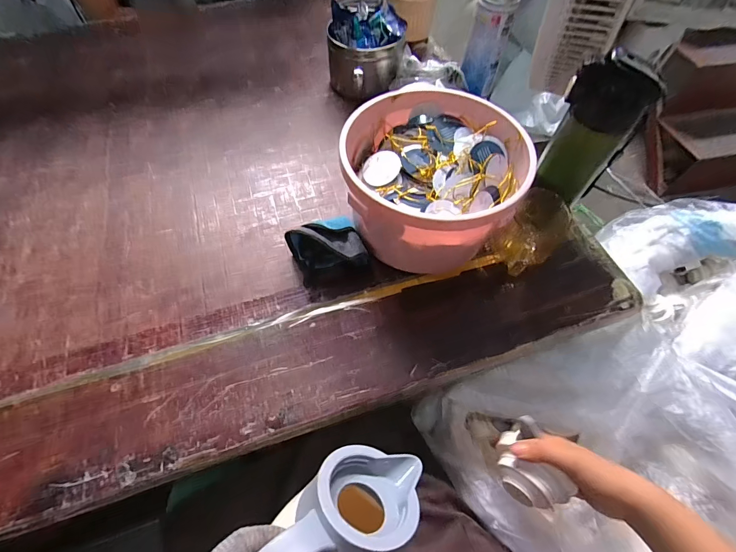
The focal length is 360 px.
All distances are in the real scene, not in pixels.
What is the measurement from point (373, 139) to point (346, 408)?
346 millimetres

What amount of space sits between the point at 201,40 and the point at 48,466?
0.808 m

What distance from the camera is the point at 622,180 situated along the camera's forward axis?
65.71 inches

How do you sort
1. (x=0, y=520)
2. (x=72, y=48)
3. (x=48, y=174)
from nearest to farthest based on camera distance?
(x=0, y=520) → (x=48, y=174) → (x=72, y=48)

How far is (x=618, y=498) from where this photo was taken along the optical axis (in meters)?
0.338

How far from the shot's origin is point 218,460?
0.371 metres

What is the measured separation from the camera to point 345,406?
399 millimetres

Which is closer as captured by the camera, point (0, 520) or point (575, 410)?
point (0, 520)

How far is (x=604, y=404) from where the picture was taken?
1.489ft

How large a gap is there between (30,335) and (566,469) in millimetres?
619

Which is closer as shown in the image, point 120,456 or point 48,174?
point 120,456

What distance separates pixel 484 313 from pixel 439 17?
35.51 inches

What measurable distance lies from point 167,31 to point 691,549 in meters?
1.137

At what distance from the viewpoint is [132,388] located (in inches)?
15.77

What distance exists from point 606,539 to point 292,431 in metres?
0.415

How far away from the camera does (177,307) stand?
1.492ft

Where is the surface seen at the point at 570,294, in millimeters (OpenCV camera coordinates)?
(268, 25, 476)

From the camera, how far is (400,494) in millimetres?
311

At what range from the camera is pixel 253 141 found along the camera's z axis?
61.4cm

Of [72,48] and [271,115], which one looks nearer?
[271,115]

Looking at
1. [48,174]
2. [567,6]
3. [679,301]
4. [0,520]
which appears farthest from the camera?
[679,301]

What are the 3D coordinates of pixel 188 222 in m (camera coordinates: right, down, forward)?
(-0.261, -0.078, 0.522)

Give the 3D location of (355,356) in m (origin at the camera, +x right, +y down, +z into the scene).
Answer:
(-0.014, 0.096, 0.427)
